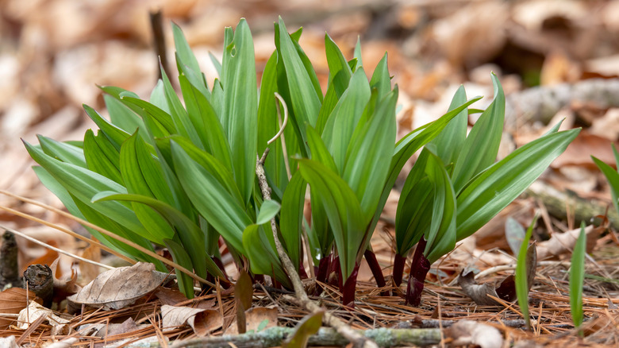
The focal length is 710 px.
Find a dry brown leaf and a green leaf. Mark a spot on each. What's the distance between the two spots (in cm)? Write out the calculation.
Dry brown leaf: pixel (120, 286), depth ≈ 52.0 cm
Green leaf: pixel (240, 106), depth ≈ 49.7 cm
Difference in the image plane ≈ 15.7 cm
Depth difference = 52.0 − 49.7 = 2.3 cm
Distance = √(difference in the image plane² + depth difference²) = √(15.7² + 2.3²) = 15.9 cm
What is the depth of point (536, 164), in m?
0.482
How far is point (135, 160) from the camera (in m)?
0.479
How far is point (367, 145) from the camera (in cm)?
44.8
